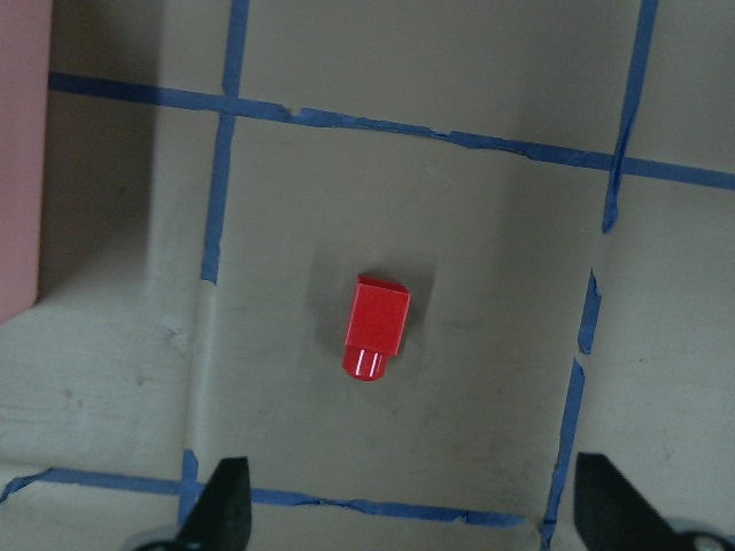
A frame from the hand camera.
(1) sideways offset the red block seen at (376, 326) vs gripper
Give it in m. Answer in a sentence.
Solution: Relative to the jaws, the side-to-side position of the red block seen at (376, 326) is 0.009 m to the left.
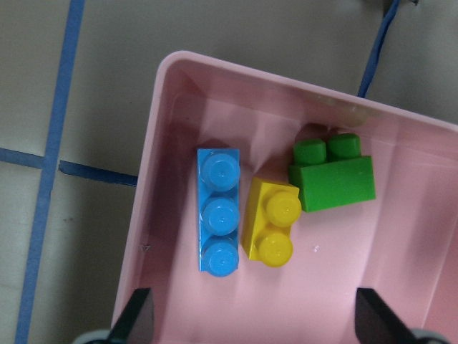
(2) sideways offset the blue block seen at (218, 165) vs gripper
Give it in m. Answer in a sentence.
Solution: Relative to the jaws, the side-to-side position of the blue block seen at (218, 165) is 0.022 m to the left.
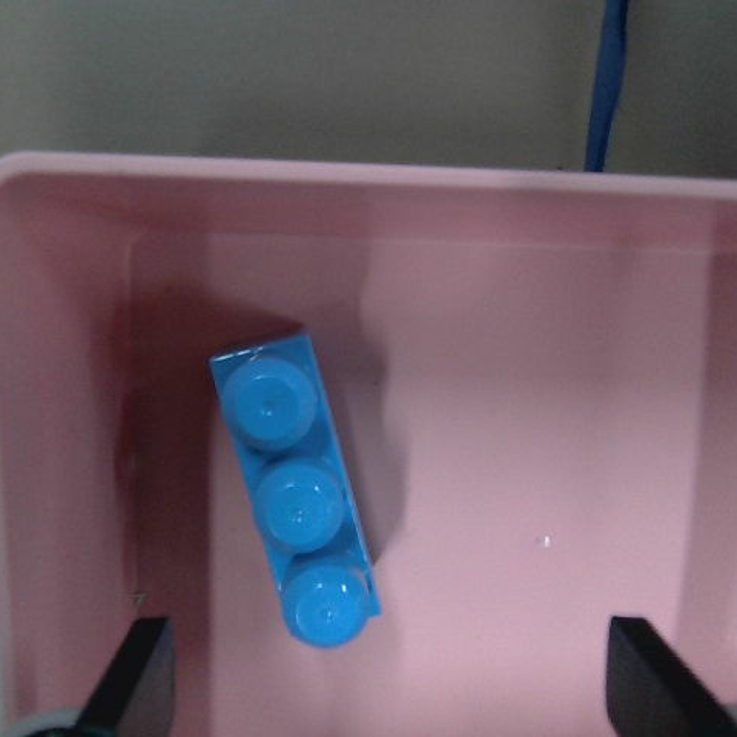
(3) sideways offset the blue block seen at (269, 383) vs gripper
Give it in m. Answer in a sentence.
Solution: Relative to the jaws, the side-to-side position of the blue block seen at (269, 383) is 0.032 m to the left.
